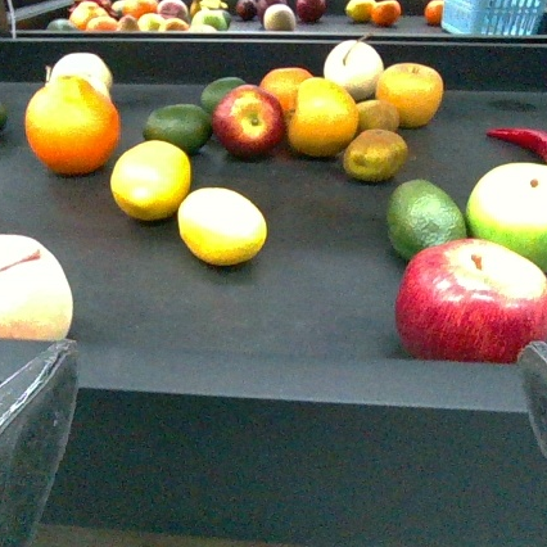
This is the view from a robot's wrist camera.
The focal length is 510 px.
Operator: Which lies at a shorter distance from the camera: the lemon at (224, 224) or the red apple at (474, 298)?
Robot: The red apple.
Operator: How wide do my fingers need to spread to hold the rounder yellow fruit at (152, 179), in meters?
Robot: ~0.071 meters.
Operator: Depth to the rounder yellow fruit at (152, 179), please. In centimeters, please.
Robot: ~44.4 centimeters.
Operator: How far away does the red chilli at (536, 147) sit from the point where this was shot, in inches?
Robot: ~23.4 inches.
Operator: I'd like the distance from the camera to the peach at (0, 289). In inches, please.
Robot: ~10.7 inches.
